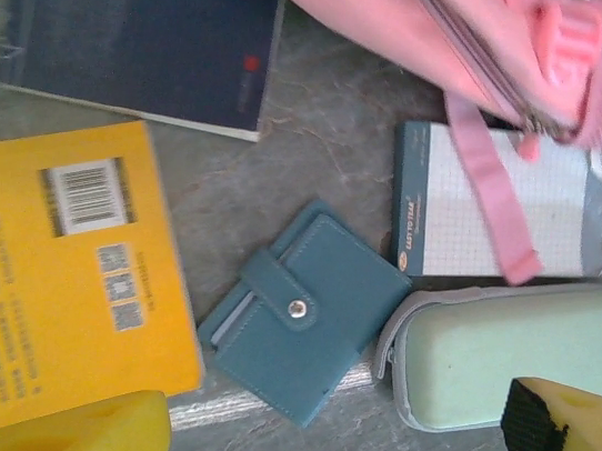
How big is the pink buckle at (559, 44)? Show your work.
True size ≈ 3.4 cm
Opposite edges: (534, 44), (601, 44)
Apparent size = 601 - 534 = 67 px
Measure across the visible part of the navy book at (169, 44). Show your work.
True size ≈ 12.7 cm
Opposite edges: (10, 13), (269, 64)
Apparent size = sqrt((269 - 10)^2 + (64 - 13)^2) = 264 px
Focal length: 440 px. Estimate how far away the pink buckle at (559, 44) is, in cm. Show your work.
Distance from the camera = focal length * true size / apparent size = 440 * 3.4 / 67 = 22.3 cm
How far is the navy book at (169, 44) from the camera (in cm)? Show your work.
Distance from the camera = focal length * true size / apparent size = 440 * 12.7 / 264 = 21.2 cm
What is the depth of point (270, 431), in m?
0.258
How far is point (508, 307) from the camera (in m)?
0.246
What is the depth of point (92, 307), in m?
0.219
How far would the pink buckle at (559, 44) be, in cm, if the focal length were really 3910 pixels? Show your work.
Distance from the camera = focal length * true size / apparent size = 3910 * 3.4 / 67 = 198.4 cm
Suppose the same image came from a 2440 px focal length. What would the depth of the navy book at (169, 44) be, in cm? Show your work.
Distance from the camera = focal length * true size / apparent size = 2440 * 12.7 / 264 = 117.4 cm
